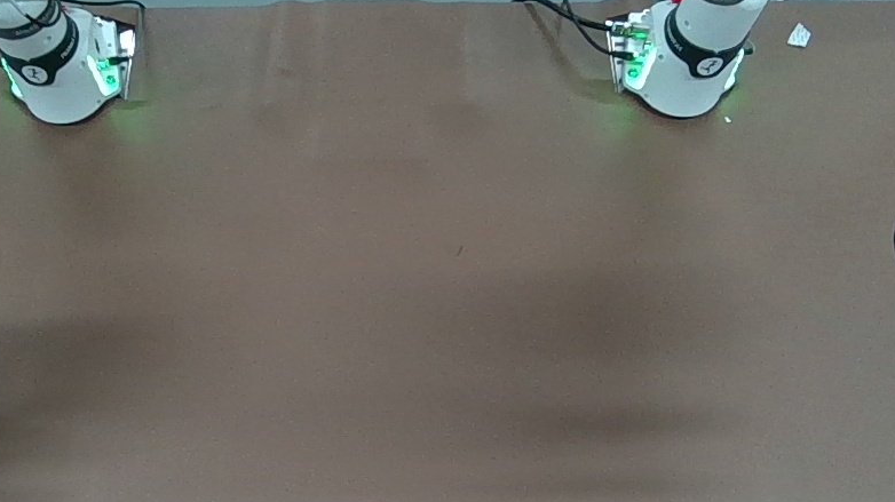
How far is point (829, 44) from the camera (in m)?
1.33
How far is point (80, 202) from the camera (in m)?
1.24
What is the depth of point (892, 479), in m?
1.05
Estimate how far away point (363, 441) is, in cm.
109.1
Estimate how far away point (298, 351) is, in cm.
113.8
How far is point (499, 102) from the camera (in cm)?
129.6
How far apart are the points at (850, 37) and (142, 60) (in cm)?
125.1
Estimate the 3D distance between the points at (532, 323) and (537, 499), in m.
0.27
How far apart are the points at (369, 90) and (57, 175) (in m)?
0.54
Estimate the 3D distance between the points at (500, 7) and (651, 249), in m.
0.54
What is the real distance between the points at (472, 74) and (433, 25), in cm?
12.3
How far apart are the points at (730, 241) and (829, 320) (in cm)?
18.5
